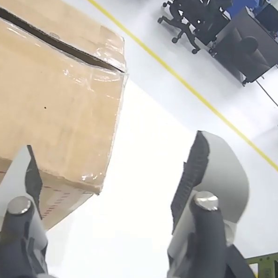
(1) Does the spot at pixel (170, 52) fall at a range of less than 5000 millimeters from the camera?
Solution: yes
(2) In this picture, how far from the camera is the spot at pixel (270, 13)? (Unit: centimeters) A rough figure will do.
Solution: 325 centimeters
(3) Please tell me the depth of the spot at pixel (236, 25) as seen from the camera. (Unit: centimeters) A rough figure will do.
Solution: 324 centimeters
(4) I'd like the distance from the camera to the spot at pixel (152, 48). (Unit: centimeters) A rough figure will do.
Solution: 237 centimeters
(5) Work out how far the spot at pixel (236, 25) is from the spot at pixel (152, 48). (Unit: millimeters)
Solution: 1608 millimeters
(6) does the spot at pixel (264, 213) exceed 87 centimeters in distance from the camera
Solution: yes
